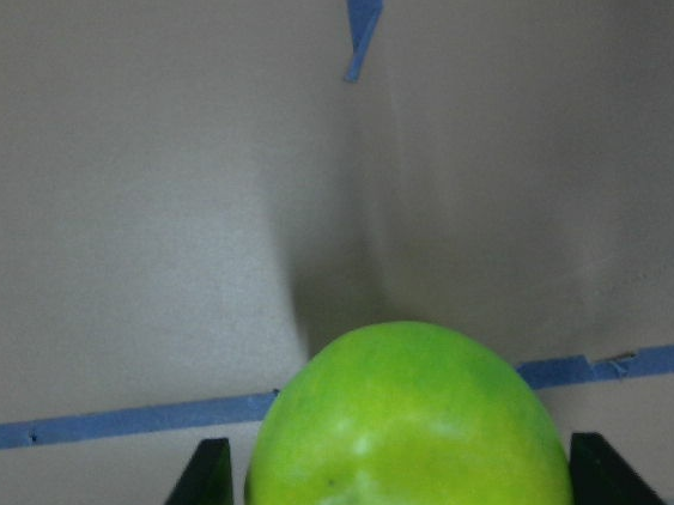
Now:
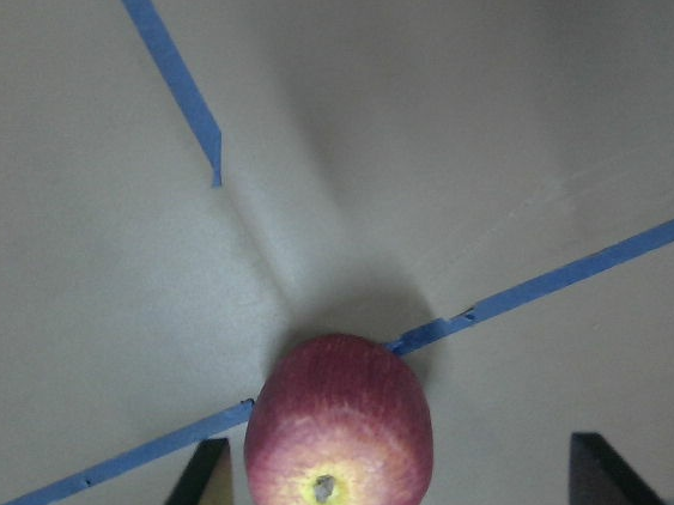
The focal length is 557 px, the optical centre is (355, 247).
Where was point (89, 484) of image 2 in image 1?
[34, 441]
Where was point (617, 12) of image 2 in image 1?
out of view
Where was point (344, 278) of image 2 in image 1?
[452, 270]
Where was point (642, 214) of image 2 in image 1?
out of view
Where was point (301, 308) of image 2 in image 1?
[384, 293]
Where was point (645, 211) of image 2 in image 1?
out of view
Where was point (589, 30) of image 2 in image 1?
out of view
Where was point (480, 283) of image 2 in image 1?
[621, 328]
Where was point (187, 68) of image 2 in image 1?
out of view
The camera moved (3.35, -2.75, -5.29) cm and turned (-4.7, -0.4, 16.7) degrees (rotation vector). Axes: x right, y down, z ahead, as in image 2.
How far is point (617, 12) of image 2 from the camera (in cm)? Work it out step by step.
In image 1: out of view, so can't triangulate
Estimated depth ~ 19.0 cm
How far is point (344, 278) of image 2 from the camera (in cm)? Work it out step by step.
In image 1: (452, 270)
Lens distortion: small
With the camera's turn undone = (452, 270) rotated by (4.7, 0.4, -16.7) degrees = (452, 195)
Parallax in x = 452 - 344 = 108 px
Pixels from centre = 452 - 355 = 97 px
Depth = (focal length * move right - pixels from centre * move ahead) / parallax = (557 * 3.35 - 97 * (-5.29)) / 108 = (1865.95 - (-513.13)) / 108 = 2379.08 / 108 = 22.0 cm
